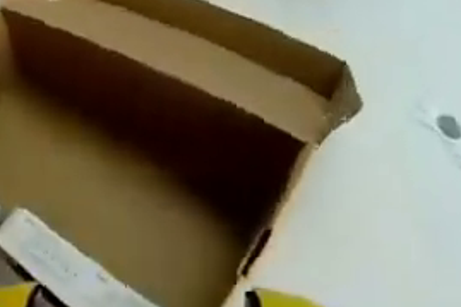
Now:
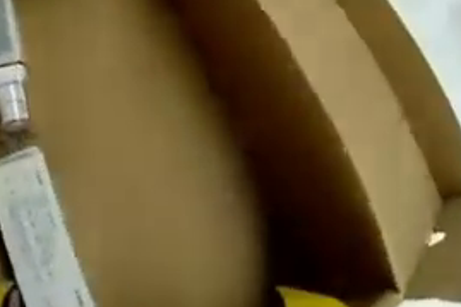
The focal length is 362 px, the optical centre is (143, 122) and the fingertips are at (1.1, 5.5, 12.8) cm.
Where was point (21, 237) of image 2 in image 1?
[39, 263]
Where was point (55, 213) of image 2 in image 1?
[57, 237]
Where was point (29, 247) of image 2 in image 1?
[49, 266]
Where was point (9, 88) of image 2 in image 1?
out of view
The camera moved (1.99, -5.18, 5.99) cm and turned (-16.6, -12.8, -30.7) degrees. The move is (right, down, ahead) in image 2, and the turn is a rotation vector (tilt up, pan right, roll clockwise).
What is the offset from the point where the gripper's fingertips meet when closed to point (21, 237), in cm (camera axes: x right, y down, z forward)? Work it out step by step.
Match in image 1: (39, 263)
Lens distortion: large, but it mostly cancels out here
Without the rotation = (39, 263) rotated by (16.6, 12.8, 30.7) degrees = (97, 107)
Parallax in y = 107 - 237 = -130 px
Pixels from centre = 107 - 122 = -15 px
Depth = (focal length * move down - pixels from centre * move ahead) / parallax = (362 * (-5.18) - (-15) * 5.99) / (-130) = (-1875.16 - (-89.85)) / (-130) = -1785.31 / (-130) = 13.7 cm
Right of the camera: about -5.0 cm
Down from the camera: about 4.7 cm
Offset = (right, down, depth) - fingertips = (-5.0, 4.7, 13.7) - (1.1, 5.5, 12.8) = (-6.1, -0.8, 0.9) cm
Is that point where the fingertips would close? no
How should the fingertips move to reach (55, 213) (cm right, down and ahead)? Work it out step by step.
Match in image 1: (57, 237)
Lens distortion: small
Without the rotation = (57, 237) rotated by (16.6, 12.8, 30.7) degrees = (121, 96)
Parallax in y = 96 - 213 = -117 px
Pixels from centre = 96 - 122 = -26 px
Depth = (focal length * move down - pixels from centre * move ahead) / parallax = (362 * (-5.18) - (-26) * 5.99) / (-117) = (-1875.16 - (-155.74)) / (-117) = -1719.42 / (-117) = 14.7 cm
Right of the camera: about -3.7 cm
Down from the camera: about 3.8 cm
Offset = (right, down, depth) - fingertips = (-3.7, 3.8, 14.7) - (1.1, 5.5, 12.8) = (-4.8, -1.7, 1.9) cm
Is that point where the fingertips would close? no
